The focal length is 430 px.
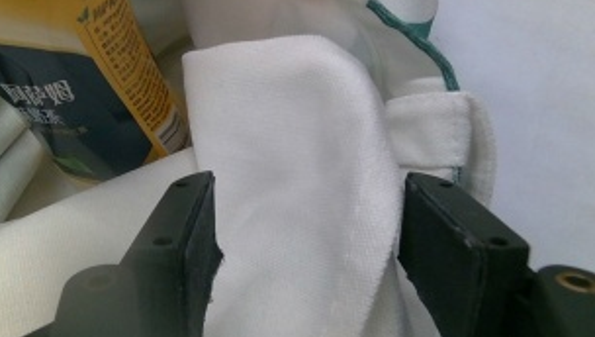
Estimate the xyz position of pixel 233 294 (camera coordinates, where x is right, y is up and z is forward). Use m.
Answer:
(-0.014, -0.029, 0.095)

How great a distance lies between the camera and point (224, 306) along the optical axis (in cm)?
9.4

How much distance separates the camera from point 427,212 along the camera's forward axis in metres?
0.086

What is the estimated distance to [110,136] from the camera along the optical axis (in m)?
0.143

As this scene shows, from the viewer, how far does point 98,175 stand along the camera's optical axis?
0.519ft

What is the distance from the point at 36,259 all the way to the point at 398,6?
0.556 feet

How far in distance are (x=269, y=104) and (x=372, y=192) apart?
0.055 m

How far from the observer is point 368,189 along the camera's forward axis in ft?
0.296

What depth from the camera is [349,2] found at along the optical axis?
5.39 inches

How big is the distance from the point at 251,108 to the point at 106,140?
5.3 cm

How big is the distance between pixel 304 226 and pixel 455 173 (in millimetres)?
51

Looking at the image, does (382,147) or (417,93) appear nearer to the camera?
(382,147)

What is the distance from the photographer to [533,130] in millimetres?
206

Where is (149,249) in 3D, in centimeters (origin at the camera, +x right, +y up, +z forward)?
(-2.4, -1.3, 6.9)

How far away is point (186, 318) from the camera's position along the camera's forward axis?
71 mm

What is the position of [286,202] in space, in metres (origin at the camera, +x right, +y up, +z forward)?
(-0.003, -0.010, 0.125)

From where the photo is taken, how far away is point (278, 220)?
4.83 inches

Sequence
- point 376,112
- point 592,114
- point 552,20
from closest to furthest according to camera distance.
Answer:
point 376,112, point 592,114, point 552,20

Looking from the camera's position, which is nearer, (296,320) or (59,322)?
(59,322)

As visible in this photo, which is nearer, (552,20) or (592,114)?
(592,114)

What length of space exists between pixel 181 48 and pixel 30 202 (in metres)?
0.098

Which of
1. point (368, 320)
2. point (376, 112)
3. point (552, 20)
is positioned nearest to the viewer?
point (368, 320)

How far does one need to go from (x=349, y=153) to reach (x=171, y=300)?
59 mm
